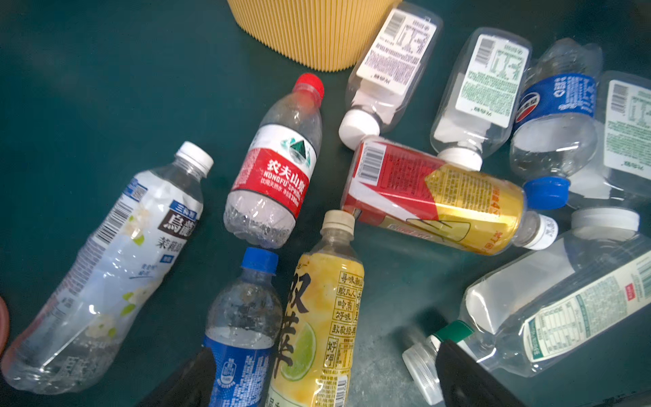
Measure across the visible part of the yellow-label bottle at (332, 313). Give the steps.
True size ≈ 5.7 cm
Opposite edges: (287, 305), (358, 318)
Apparent size = √((358 - 287)² + (318 - 305)²) = 72 px
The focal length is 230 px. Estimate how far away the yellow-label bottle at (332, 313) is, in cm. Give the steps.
Depth = focal length · true size / apparent size = 230 · 5.7 / 72 = 18.2 cm
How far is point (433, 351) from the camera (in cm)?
19.2
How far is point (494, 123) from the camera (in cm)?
22.0
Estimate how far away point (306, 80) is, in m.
0.236
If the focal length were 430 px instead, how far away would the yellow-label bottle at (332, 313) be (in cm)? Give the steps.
Depth = focal length · true size / apparent size = 430 · 5.7 / 72 = 34.0 cm
